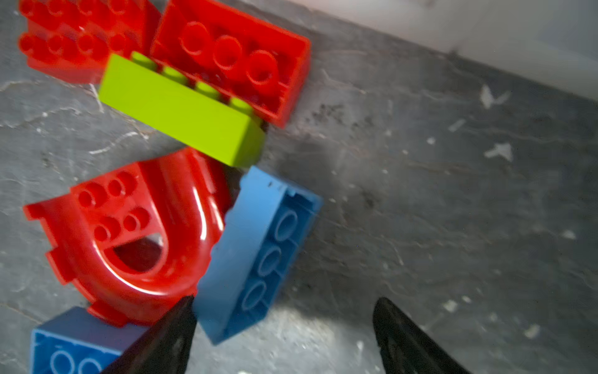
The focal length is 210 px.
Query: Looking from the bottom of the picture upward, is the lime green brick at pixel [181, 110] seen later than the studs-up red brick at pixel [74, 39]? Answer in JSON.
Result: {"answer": "no"}
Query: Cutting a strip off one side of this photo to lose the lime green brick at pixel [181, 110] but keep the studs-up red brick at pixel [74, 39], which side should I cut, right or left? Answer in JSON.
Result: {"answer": "right"}
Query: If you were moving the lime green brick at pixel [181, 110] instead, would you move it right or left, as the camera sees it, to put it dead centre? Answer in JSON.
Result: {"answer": "right"}
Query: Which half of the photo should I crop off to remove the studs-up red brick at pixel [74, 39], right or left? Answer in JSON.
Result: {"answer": "left"}
